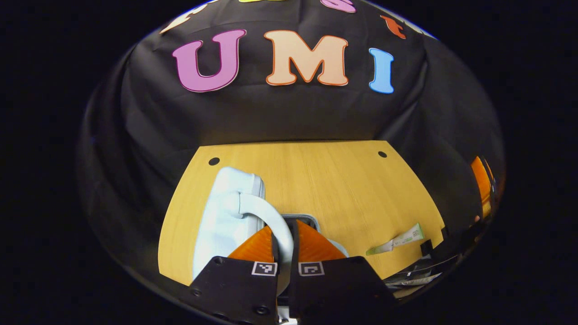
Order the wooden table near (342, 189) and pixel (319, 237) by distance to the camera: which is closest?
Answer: Closer: pixel (319, 237)
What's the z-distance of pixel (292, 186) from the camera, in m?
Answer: About 0.487m.
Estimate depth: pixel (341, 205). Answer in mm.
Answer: 427mm.
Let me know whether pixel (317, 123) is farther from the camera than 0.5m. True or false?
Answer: true
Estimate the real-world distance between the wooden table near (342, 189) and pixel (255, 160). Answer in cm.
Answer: They're about 36.6cm apart.
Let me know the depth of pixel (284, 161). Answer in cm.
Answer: Its depth is about 58.5cm.
